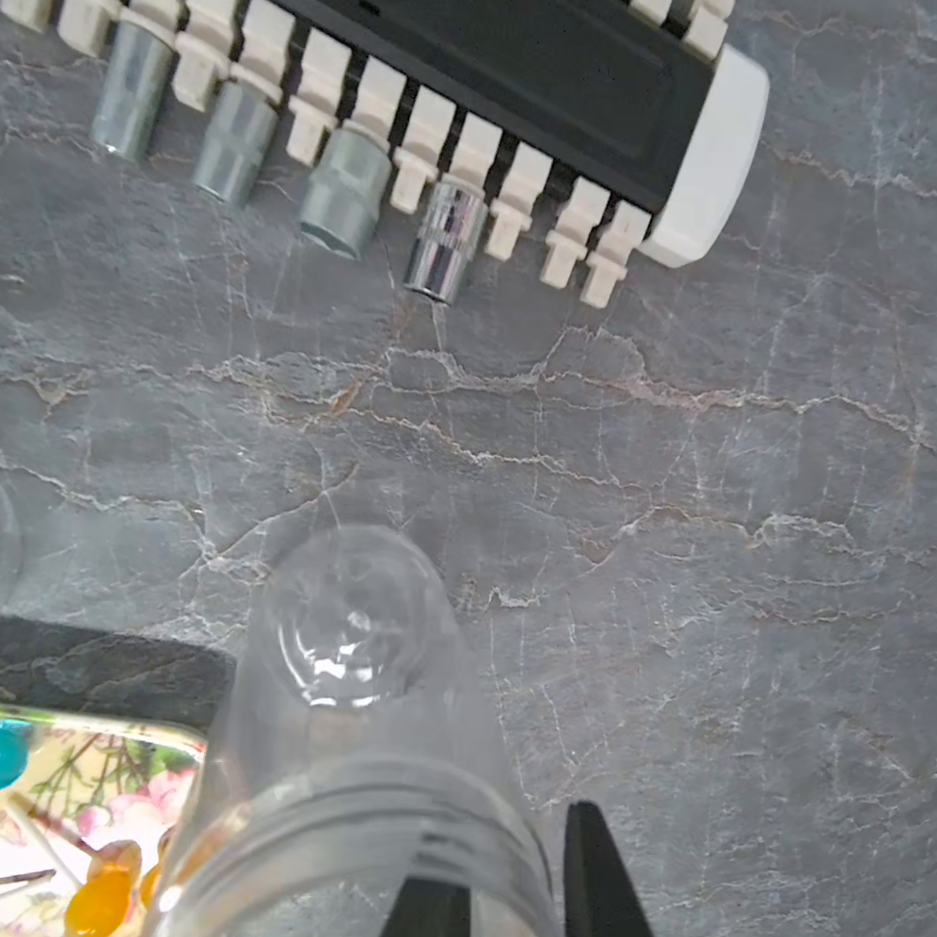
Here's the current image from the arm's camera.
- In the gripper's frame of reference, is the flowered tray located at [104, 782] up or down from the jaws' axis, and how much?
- 5.0 cm down
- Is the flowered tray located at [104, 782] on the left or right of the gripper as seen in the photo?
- Left
